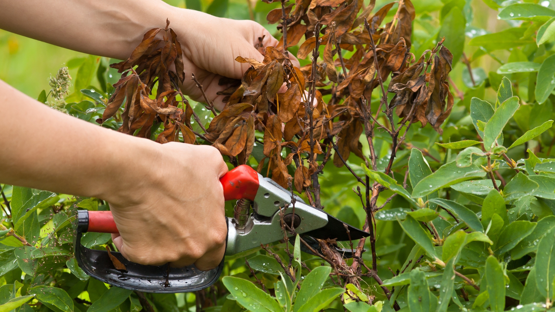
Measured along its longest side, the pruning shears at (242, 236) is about 209 mm.
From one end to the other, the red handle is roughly 123 mm.
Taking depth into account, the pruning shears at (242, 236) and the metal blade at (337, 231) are 70 mm apart.
